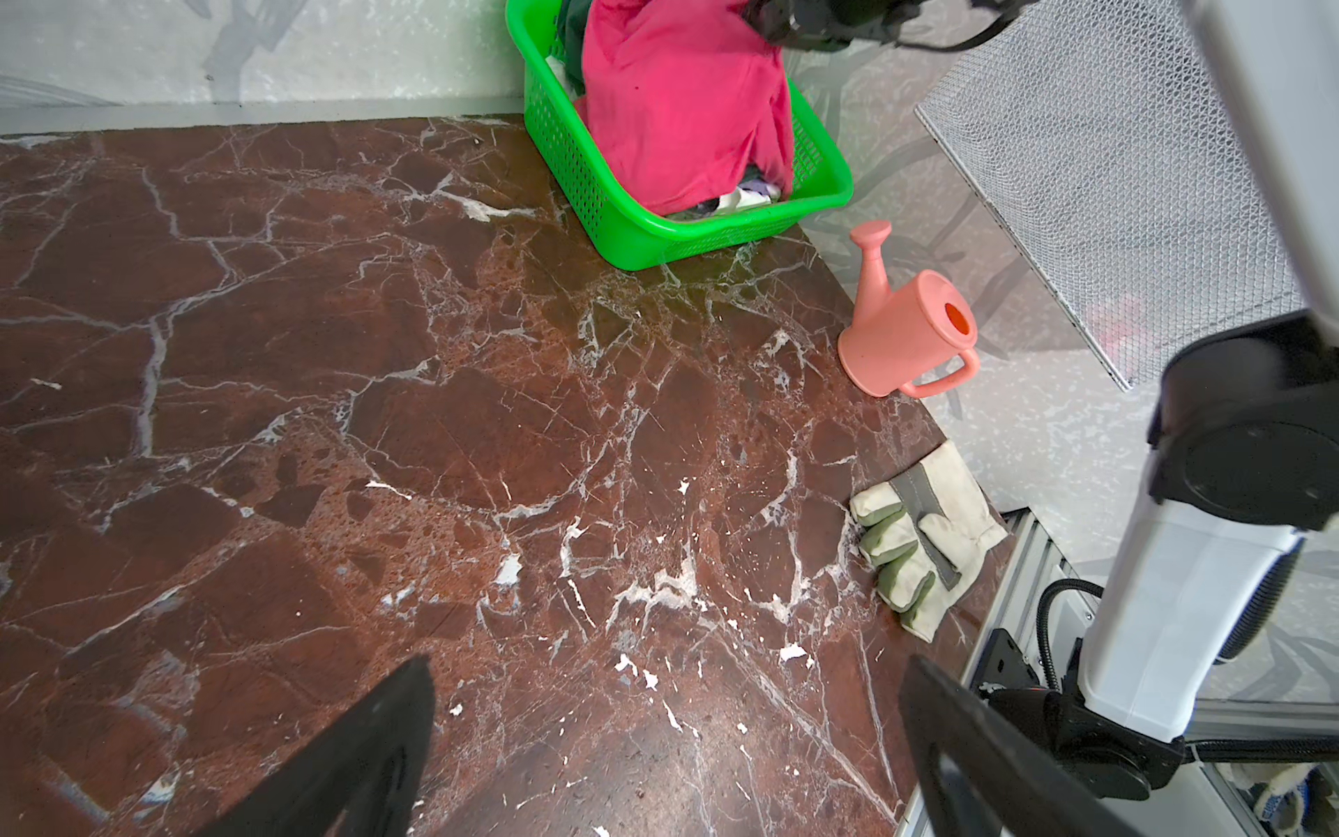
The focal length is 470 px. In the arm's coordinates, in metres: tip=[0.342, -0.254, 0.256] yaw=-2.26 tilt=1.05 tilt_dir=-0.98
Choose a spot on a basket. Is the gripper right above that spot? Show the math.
Basket: pixel (634, 236)
Going straight down, the gripper lands at: (481, 699)
Offset right in the image: about 0.061 m
Offset up in the image: about 0.334 m
Image right, in the arm's axes = (cos(yaw), sin(yaw)) = (cos(-2.26), sin(-2.26)) = (-0.636, -0.772)
Image up, in the arm's axes = (-sin(yaw), cos(yaw)) = (0.772, -0.636)
Move = offset right * image right + offset up * image up = 0.061 * (-0.636, -0.772) + 0.334 * (0.772, -0.636) = (0.219, -0.260) m
New position = tip + move = (0.342, -0.254) + (0.219, -0.260) = (0.561, -0.514) m
Length of the move = sqrt(0.219^2 + (-0.260)^2) = 0.340 m
Lined up (within 0.02 m)? 0.340 >= 0.02, so no
